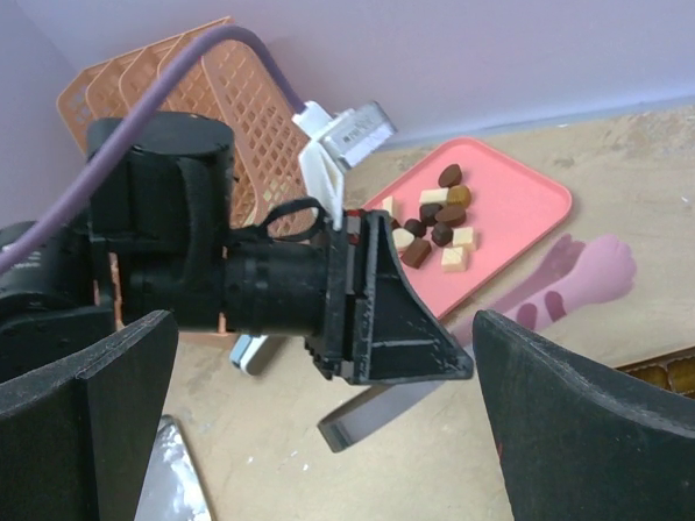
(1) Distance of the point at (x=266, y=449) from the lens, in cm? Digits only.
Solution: 54
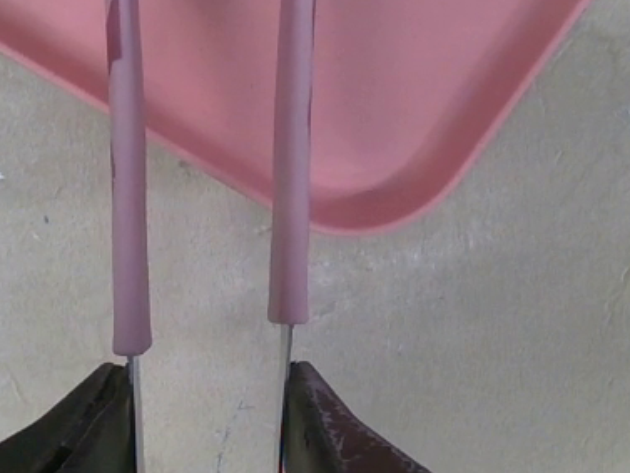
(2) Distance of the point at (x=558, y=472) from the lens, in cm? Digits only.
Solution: 26
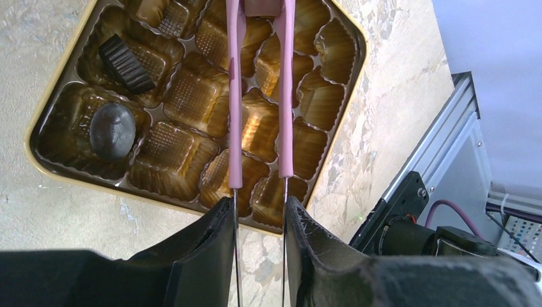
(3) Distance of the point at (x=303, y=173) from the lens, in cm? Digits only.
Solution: 22
